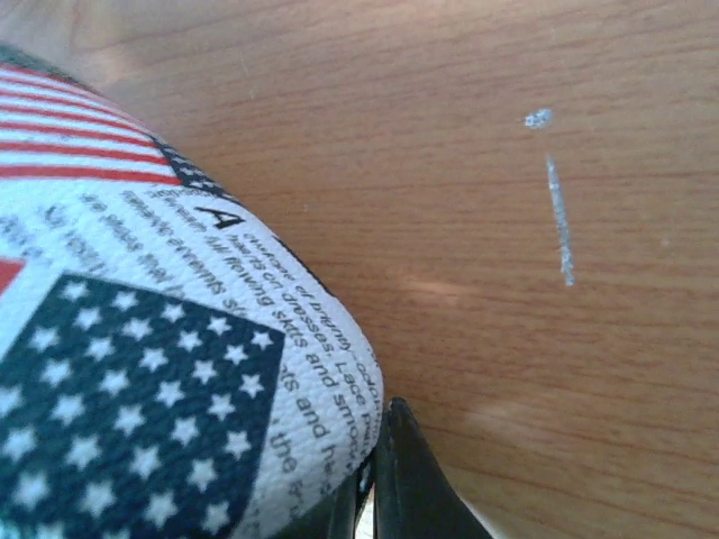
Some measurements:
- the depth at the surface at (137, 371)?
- About 48 mm.
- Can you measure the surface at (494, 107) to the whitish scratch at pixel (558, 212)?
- About 24 mm.
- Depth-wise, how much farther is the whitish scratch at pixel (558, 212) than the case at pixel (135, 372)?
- About 31 mm.
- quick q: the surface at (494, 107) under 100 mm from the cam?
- Yes.
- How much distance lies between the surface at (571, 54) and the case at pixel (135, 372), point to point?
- About 85 mm.
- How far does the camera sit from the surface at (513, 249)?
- About 84 mm.
